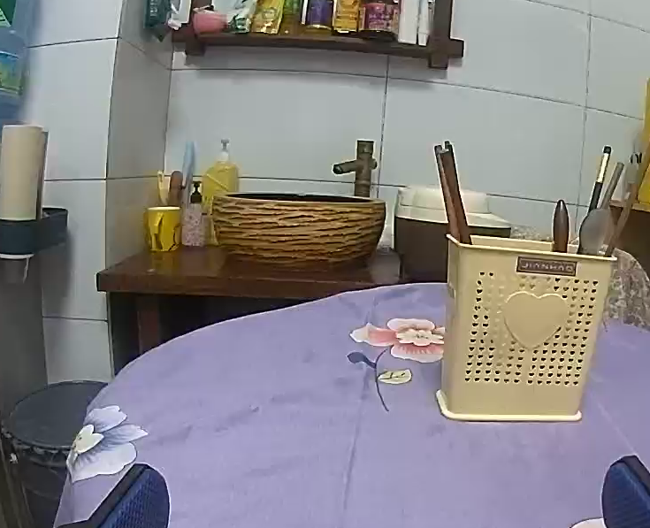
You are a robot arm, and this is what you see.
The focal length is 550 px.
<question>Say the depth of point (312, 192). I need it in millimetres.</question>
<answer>around 1450 mm</answer>
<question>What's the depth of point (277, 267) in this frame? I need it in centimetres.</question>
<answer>around 107.6 cm</answer>
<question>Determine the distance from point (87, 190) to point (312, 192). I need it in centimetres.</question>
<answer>around 61.3 cm</answer>
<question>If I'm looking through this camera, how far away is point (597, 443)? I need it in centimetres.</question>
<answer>around 39.3 cm</answer>
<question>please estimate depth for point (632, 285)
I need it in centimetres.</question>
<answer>around 101.6 cm</answer>
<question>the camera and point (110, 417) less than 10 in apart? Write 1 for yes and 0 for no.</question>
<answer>0</answer>
